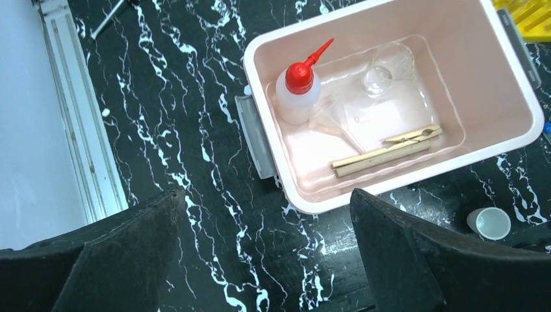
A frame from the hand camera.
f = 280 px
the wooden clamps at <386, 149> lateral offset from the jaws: Right by 18 centimeters
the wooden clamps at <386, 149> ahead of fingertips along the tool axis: 21 centimeters
